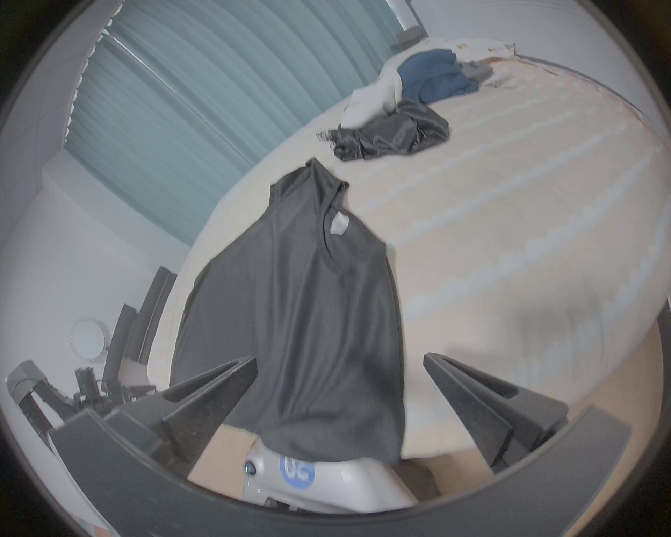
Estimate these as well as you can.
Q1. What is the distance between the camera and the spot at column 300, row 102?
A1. It's about 1103 millimetres away.

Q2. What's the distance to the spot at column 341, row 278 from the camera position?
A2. The depth is 194 millimetres.

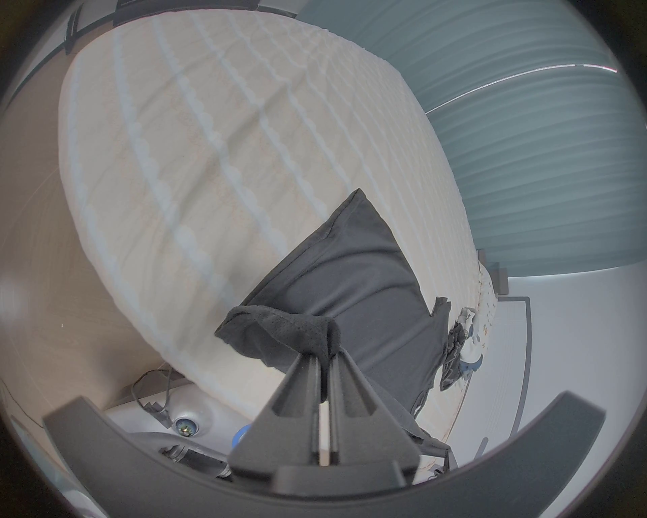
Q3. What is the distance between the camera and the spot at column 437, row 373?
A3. It's about 479 millimetres away.

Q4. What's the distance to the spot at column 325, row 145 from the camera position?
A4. The depth is 249 millimetres.

